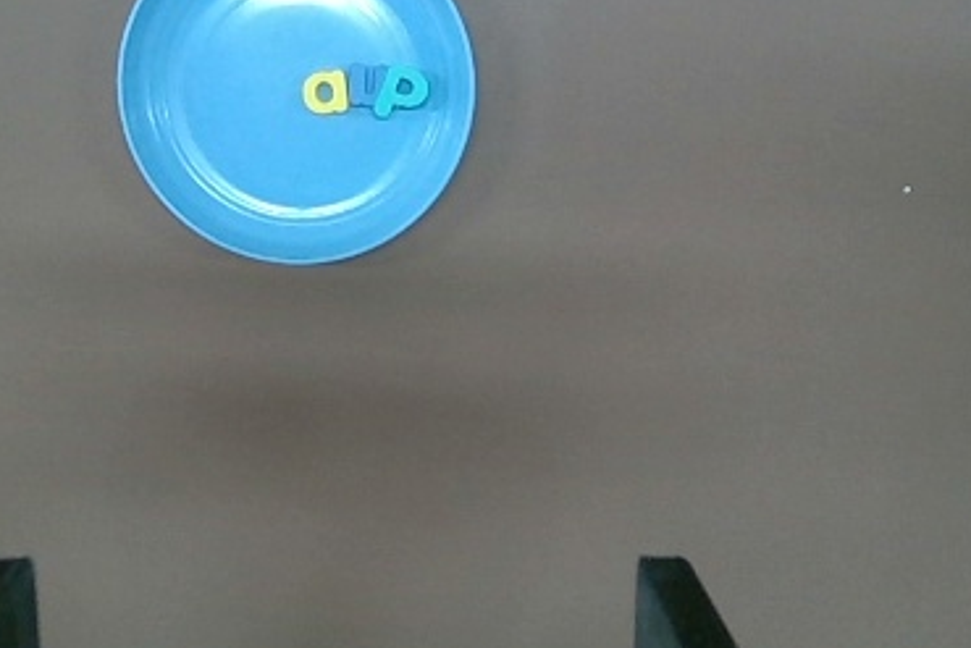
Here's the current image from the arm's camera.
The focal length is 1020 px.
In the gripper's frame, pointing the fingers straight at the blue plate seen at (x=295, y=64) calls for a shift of 5.2cm left and 9.9cm up.
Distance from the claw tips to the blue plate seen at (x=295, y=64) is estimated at 43.9cm.
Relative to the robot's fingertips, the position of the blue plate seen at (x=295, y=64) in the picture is higher.
